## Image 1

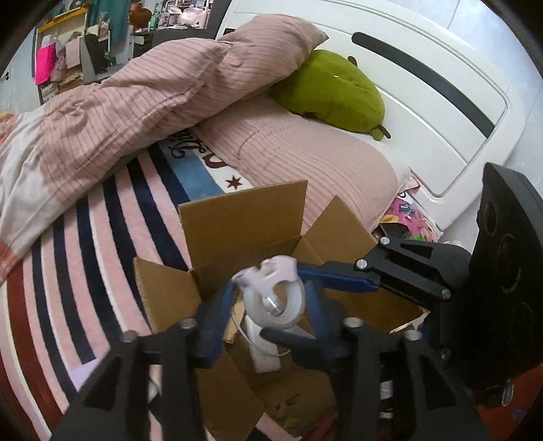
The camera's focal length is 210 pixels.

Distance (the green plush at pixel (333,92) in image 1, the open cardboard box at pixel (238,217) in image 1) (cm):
44.4
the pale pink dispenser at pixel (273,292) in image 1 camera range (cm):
10.9
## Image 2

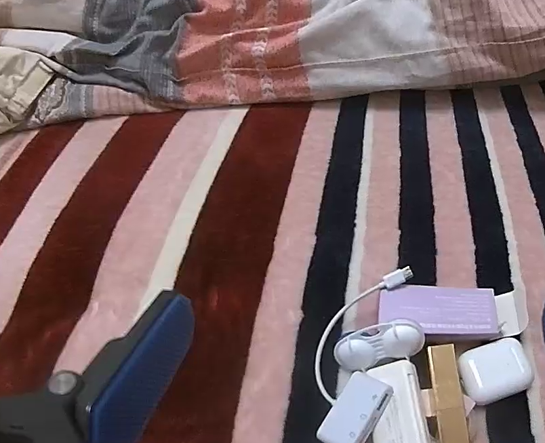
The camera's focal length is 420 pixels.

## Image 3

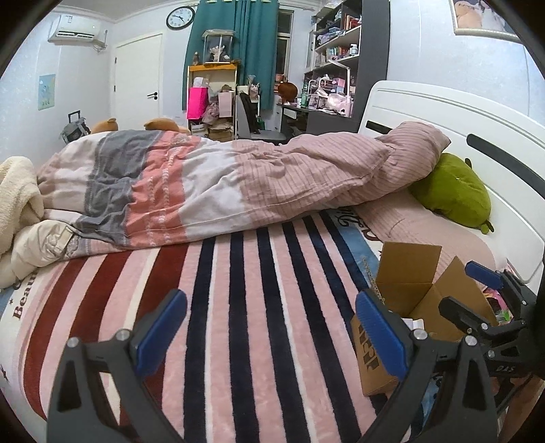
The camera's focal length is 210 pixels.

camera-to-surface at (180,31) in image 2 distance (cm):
45.3
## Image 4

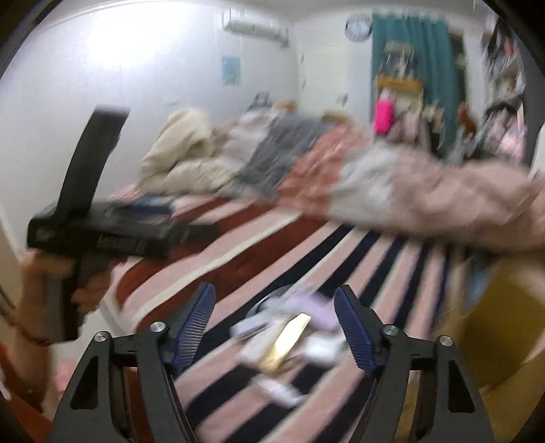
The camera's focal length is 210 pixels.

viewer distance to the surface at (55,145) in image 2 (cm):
45.3
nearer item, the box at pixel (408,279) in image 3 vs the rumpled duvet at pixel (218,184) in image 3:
box
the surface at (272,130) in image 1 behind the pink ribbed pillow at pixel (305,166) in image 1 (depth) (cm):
6.0
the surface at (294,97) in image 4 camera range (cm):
284.1
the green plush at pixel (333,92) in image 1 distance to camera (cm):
41.7
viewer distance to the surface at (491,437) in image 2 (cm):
22.3
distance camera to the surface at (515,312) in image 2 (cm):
26.4
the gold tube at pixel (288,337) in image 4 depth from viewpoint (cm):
24.5
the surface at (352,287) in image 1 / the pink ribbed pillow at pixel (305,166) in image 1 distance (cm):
29.4
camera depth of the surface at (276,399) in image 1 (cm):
20.5
